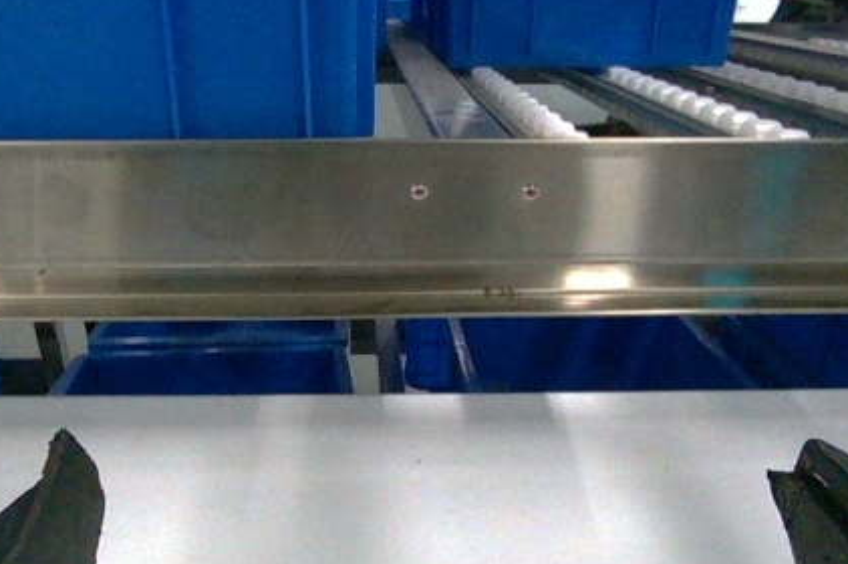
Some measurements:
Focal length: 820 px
Is the steel rail positioned to the left or right of the gripper in this frame?
Left
Teleop check — nudging the hand 60 centimetres forward, would it still be short of the steel rail? Write 1 for yes and 0 for no.
0
